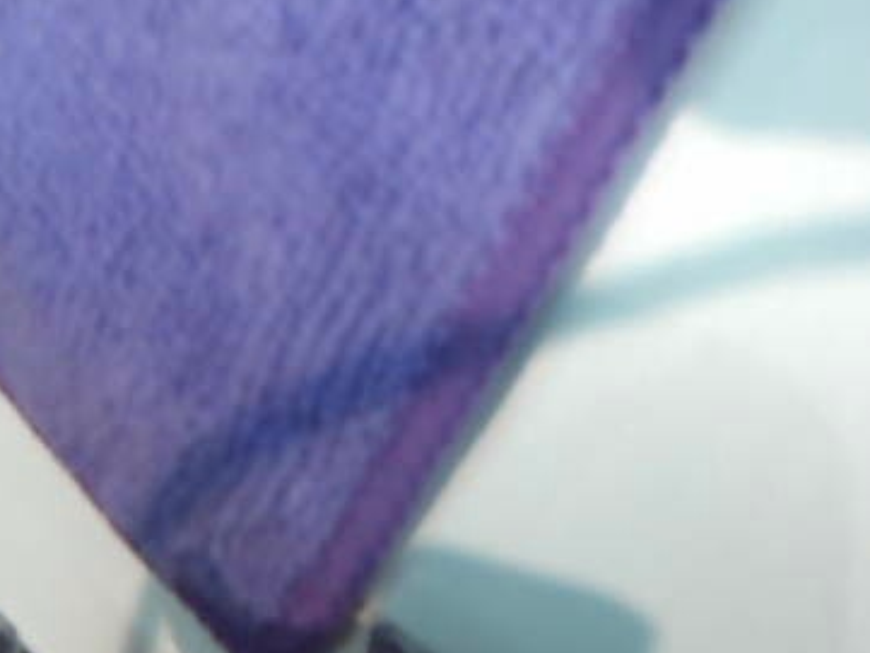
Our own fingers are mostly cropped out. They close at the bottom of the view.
Operator: To get the tool pointing straight at the cloth at <215, 1>, which way do I go and by how much?
a. 0 centimeters right, then 4 centimeters down
b. 0 centimeters right, then 4 centimeters up
Robot: b
Operator: How much approach distance remains between the fingertips and the cloth at <215, 1>?
a. 36 centimeters
b. 4 centimeters
c. 8 centimeters
d. 17 centimeters
Robot: b
